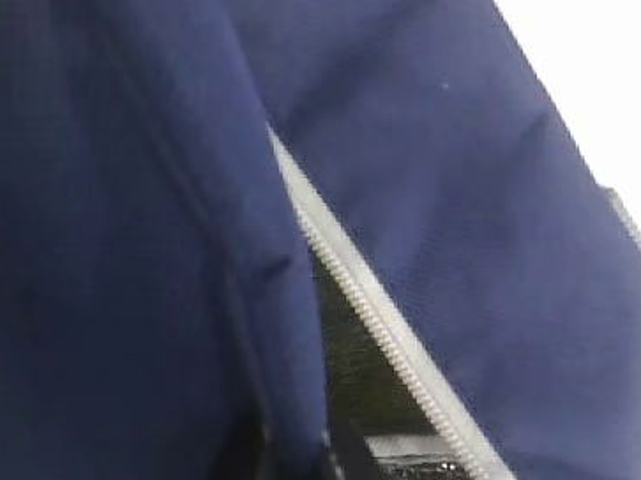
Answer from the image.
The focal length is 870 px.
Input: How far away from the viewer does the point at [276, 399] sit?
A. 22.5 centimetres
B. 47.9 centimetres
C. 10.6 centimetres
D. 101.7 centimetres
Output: C
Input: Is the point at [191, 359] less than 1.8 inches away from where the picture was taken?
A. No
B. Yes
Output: A
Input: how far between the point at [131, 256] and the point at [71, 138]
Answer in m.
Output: 0.016 metres
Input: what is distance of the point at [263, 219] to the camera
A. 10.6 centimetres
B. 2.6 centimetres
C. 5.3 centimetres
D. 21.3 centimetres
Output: A
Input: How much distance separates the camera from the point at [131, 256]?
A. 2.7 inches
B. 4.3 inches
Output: B
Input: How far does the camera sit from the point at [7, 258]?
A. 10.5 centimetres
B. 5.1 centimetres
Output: A
